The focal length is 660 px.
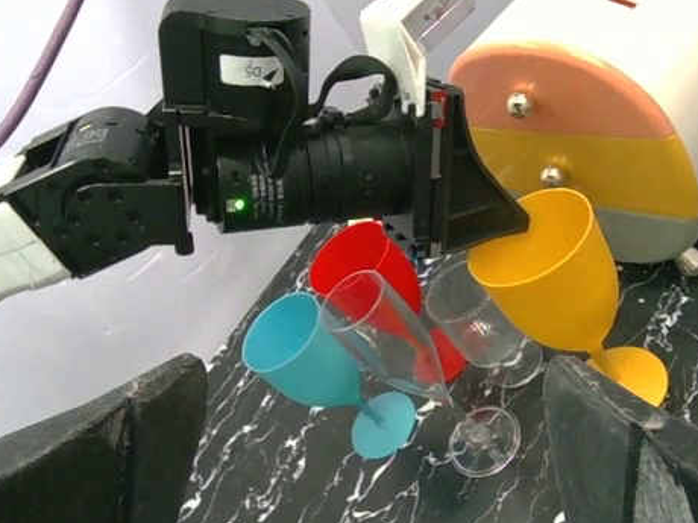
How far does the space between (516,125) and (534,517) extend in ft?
1.031

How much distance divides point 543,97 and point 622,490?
0.433 m

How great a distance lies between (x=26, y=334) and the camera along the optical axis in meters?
0.814

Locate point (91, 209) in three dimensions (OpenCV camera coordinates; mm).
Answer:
(-124, -25, 332)

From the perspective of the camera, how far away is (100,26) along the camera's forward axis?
2.703 feet

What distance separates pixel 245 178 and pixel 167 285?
60.2cm

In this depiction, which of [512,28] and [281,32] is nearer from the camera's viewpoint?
[281,32]

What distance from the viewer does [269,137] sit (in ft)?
1.117

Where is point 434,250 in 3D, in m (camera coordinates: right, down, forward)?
(0.052, -0.006, 0.389)

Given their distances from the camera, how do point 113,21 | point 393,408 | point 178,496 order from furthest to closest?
point 113,21
point 393,408
point 178,496

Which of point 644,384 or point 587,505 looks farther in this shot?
point 644,384

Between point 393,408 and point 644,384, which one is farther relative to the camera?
point 393,408

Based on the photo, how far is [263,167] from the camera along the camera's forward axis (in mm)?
345

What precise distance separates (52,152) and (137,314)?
559 mm

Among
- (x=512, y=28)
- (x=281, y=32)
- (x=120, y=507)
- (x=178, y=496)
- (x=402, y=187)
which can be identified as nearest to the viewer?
(x=120, y=507)

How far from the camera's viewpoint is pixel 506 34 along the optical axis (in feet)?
1.604

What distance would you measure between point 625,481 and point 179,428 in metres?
0.085

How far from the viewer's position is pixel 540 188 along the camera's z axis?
1.880 ft

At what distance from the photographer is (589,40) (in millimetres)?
440

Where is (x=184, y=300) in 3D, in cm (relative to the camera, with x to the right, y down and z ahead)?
(-22.4, 5.5, 92.6)

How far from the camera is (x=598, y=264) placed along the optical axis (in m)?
0.385

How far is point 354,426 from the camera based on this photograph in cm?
67.4

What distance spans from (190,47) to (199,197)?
78 millimetres
